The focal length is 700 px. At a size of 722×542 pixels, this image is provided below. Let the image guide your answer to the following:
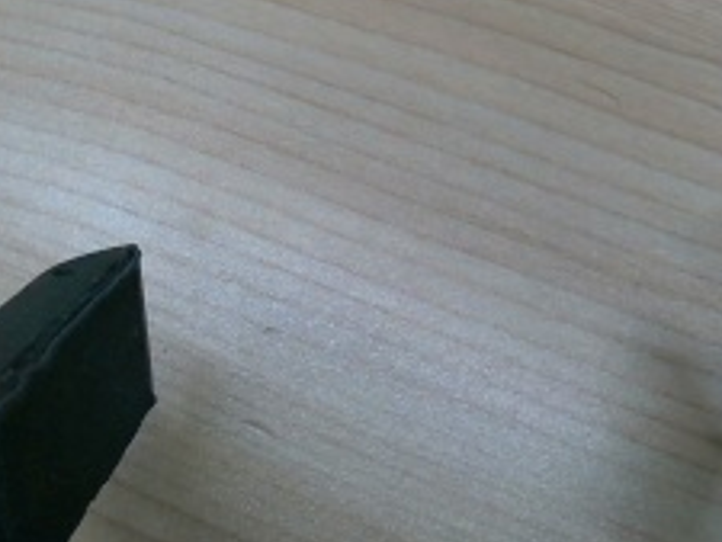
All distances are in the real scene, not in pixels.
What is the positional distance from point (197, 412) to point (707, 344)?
80 mm

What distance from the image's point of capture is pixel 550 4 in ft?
0.435

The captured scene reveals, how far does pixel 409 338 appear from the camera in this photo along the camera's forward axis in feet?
0.366

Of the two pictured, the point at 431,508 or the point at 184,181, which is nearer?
the point at 431,508

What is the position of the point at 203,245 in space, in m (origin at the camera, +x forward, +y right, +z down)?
(0.119, -0.027, -0.004)

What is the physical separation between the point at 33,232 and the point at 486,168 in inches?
3.11

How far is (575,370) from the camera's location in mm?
109

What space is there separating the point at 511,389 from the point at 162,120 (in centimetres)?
7.8

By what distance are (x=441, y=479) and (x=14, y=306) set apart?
0.063 meters

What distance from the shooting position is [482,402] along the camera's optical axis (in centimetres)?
10.8

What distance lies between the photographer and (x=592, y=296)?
0.369 feet

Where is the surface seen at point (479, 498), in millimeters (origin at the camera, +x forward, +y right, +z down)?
(103, 17, 33)

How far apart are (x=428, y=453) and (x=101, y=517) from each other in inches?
1.92

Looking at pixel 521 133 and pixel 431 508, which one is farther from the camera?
pixel 521 133

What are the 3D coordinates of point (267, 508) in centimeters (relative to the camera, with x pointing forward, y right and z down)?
(10.4, -1.4, 3.5)

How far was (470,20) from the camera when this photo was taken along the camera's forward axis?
5.21 inches

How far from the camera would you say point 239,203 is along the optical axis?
0.121m

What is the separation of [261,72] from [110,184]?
1.35 inches

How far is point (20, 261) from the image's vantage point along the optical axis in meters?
0.119

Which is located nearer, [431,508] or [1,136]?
[431,508]

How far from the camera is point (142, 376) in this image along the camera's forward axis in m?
0.087
